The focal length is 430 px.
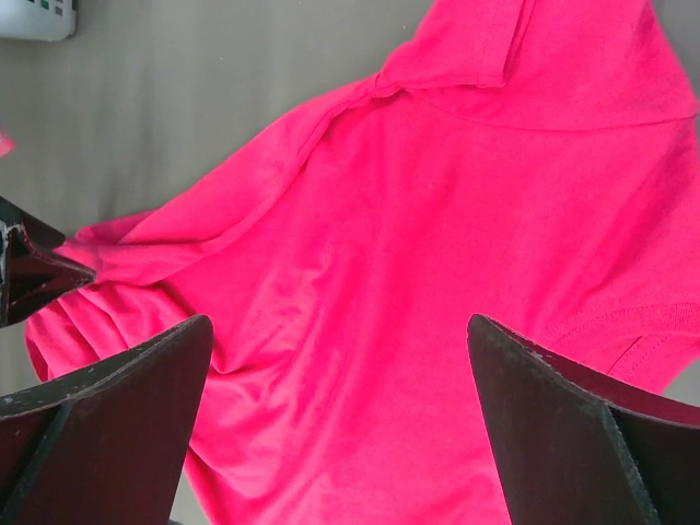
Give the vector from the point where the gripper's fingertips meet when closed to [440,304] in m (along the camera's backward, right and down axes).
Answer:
(-0.136, 0.064, 0.005)

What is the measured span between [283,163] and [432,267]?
0.132 metres

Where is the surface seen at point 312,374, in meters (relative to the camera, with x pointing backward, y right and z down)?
(-0.327, -0.029, 0.083)

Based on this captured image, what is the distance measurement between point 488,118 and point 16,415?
26.1 cm

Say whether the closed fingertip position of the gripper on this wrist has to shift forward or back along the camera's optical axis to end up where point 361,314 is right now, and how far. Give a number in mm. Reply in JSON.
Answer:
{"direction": "forward", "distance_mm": 152}

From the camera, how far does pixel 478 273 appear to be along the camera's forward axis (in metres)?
0.274

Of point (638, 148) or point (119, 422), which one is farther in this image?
point (638, 148)

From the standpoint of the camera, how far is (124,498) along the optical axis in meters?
0.090

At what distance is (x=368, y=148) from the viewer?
29.0 centimetres

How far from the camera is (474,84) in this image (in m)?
0.255

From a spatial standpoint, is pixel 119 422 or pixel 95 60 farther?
pixel 95 60

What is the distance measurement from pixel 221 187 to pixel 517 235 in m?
0.220

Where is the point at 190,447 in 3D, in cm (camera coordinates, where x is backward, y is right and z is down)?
(-37.3, -13.9, 15.9)

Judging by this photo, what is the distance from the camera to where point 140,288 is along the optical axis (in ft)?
1.224

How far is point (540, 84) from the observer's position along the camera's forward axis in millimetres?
245

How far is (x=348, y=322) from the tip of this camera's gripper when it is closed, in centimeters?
16.5

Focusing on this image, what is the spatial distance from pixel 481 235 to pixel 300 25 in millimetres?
194

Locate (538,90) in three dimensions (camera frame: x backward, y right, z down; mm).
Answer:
(-246, 109, -102)

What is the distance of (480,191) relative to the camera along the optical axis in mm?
267

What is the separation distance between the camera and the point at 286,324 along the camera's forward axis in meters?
0.336

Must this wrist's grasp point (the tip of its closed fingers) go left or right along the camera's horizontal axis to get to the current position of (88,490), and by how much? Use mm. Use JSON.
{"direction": "left", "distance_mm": 44}

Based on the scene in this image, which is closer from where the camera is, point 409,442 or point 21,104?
point 409,442

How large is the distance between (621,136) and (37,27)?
0.445 m

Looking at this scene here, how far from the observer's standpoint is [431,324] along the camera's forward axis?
0.947ft

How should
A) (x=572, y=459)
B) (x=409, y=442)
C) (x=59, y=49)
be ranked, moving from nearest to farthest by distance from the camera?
(x=572, y=459) < (x=409, y=442) < (x=59, y=49)

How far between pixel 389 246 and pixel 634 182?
0.472 feet

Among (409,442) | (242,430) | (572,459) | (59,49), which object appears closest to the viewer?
(572,459)
